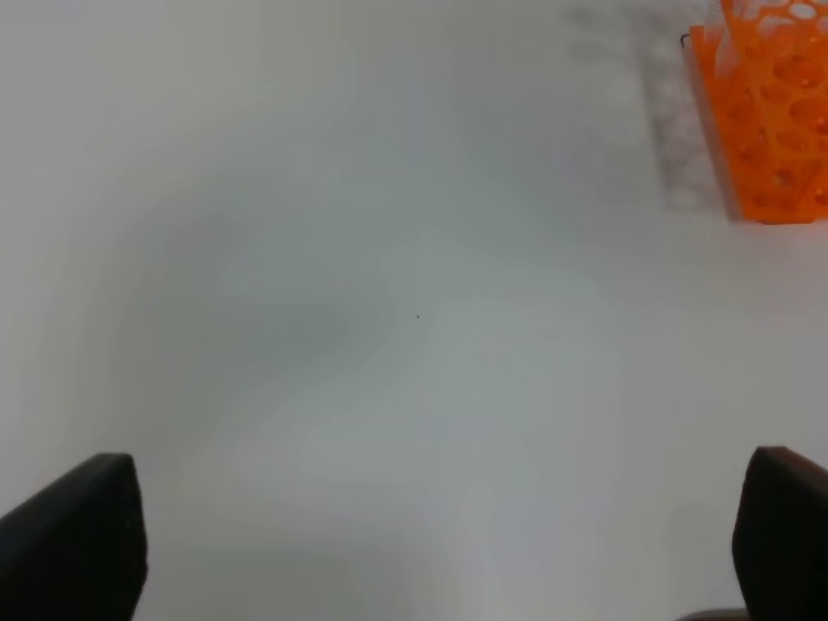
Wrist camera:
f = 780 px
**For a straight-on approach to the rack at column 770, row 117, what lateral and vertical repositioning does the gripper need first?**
Move 19.6 centimetres right and 0.3 centimetres up.

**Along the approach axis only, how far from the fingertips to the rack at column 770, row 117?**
35.2 centimetres ahead.

